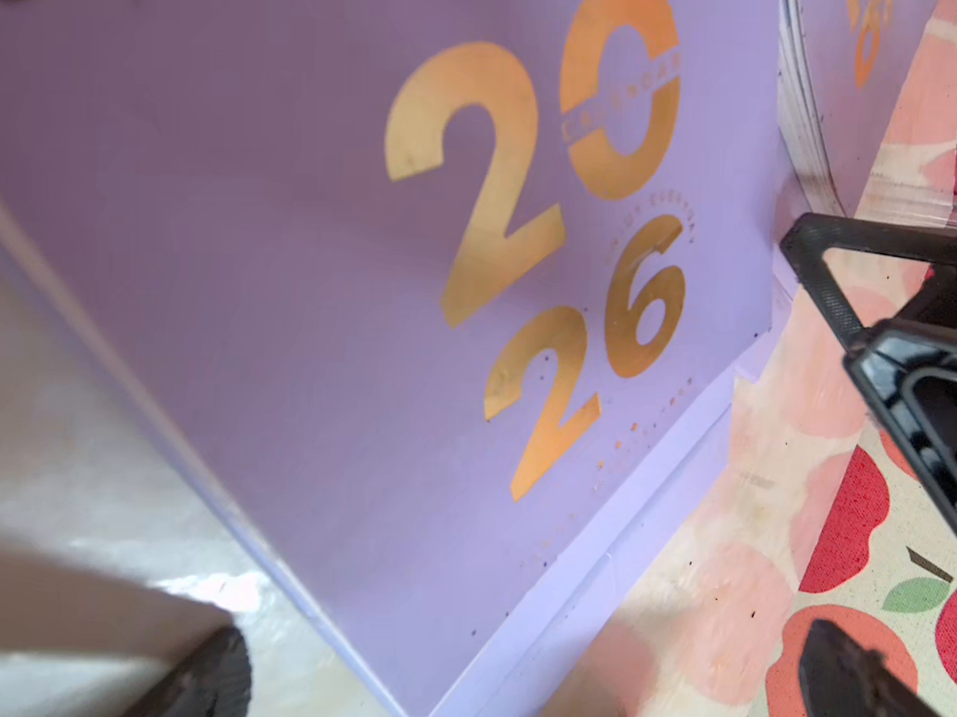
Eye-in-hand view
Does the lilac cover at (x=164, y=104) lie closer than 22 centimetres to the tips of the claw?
Yes.
